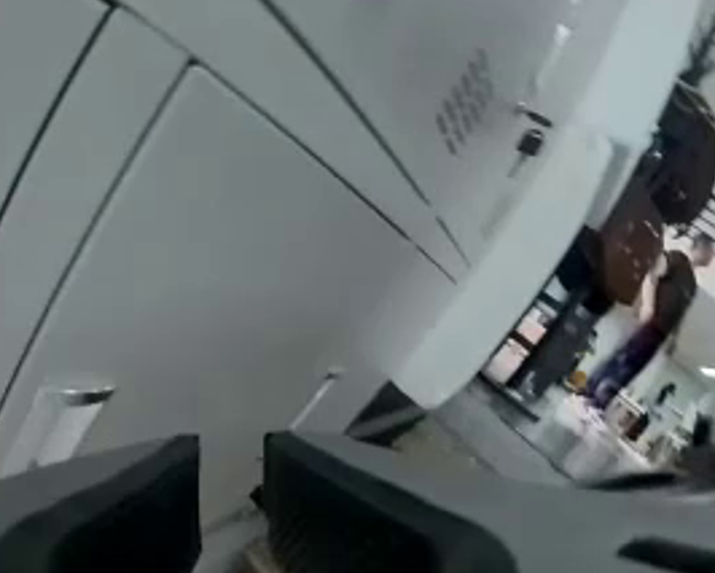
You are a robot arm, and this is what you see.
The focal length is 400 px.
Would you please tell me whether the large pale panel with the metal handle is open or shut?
It looks shut.
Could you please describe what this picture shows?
A tilted close-up of pale grey cabinet or locker panels with a handle, vent holes and a key, with dark gripper jaws at the bottom and a person in a cluttered room in the background.
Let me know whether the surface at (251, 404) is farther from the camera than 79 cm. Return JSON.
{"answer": false}
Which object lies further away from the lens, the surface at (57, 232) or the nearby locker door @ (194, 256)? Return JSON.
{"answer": "nearby locker door @ (194, 256)"}
